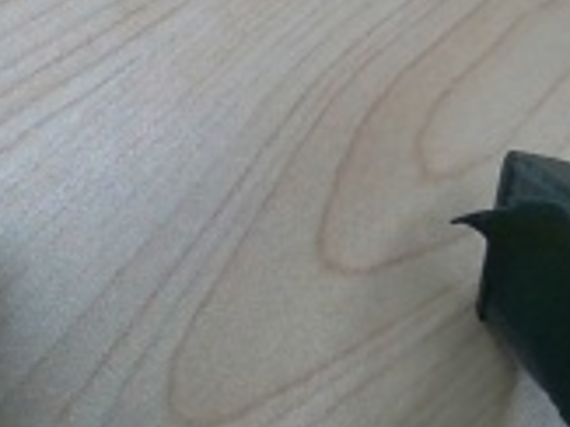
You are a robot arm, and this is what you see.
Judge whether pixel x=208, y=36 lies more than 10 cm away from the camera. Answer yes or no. Yes.
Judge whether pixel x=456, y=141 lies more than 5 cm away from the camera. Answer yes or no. Yes.
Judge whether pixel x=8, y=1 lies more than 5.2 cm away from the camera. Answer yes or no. Yes.
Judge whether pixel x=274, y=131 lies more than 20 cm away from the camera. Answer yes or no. No.
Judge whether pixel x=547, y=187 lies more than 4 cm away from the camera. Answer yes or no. Yes.
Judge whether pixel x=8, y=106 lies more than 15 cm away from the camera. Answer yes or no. No.
